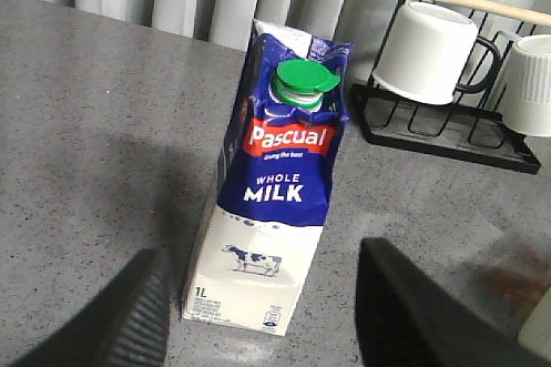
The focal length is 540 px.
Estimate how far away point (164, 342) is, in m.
0.109
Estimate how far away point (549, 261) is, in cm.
54.3
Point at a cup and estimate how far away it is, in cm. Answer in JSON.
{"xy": [431, 38], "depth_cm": 57.4}
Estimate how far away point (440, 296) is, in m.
0.090
